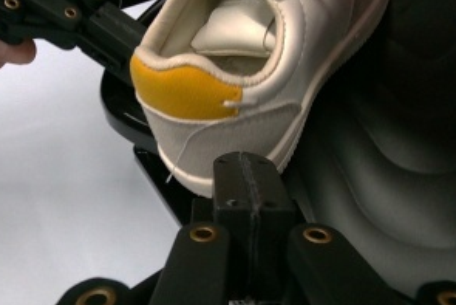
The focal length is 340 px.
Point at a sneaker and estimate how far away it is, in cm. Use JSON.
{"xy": [197, 70], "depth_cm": 11.9}
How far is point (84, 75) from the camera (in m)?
0.402
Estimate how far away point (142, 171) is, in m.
0.301
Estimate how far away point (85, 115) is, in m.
0.357
